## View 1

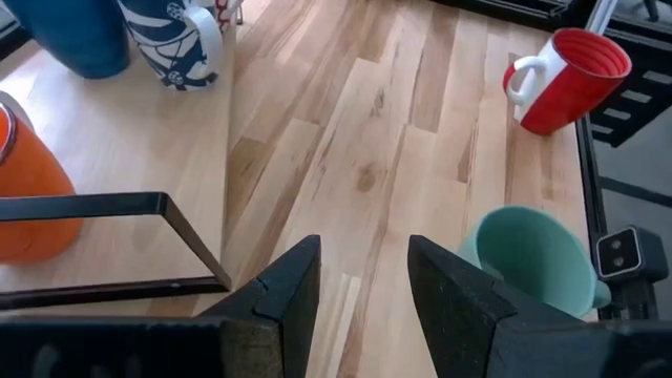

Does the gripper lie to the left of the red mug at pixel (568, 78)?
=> yes
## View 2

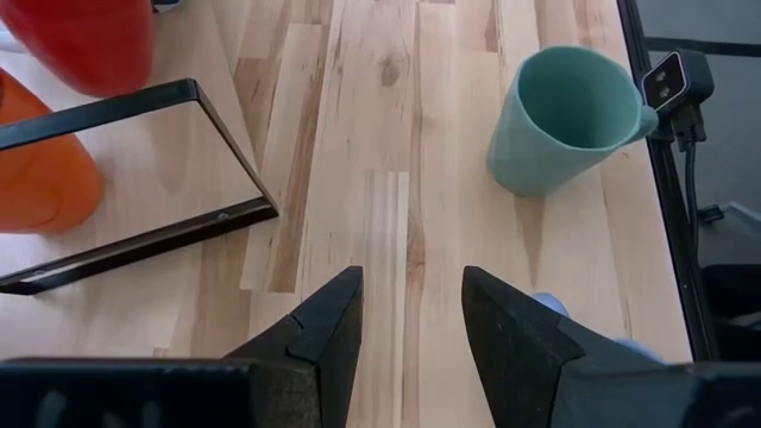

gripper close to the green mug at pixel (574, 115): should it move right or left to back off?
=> left
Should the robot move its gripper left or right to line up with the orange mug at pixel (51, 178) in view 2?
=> left
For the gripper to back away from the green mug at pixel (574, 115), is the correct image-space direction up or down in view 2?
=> down
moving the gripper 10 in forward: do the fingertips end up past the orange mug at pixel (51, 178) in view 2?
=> yes
